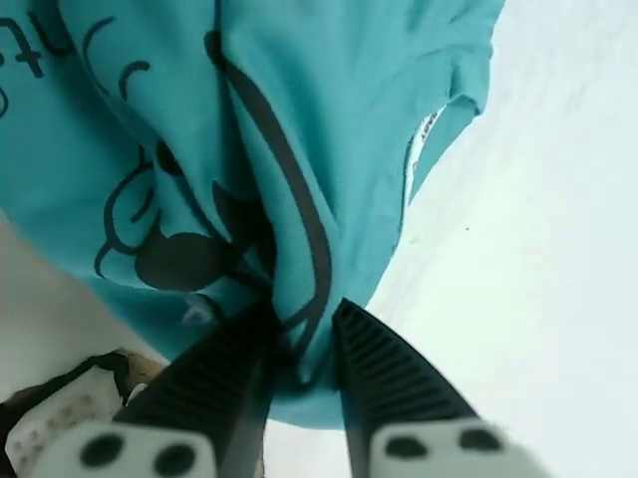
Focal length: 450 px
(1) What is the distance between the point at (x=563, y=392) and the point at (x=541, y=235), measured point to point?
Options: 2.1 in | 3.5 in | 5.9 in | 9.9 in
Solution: 3.5 in
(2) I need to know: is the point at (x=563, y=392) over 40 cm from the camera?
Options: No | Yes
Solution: No
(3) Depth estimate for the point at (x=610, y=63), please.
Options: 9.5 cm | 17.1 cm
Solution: 17.1 cm
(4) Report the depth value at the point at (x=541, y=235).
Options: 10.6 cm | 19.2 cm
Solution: 19.2 cm
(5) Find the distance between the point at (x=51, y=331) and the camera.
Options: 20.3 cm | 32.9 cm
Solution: 20.3 cm
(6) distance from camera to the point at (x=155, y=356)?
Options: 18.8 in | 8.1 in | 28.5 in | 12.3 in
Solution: 8.1 in
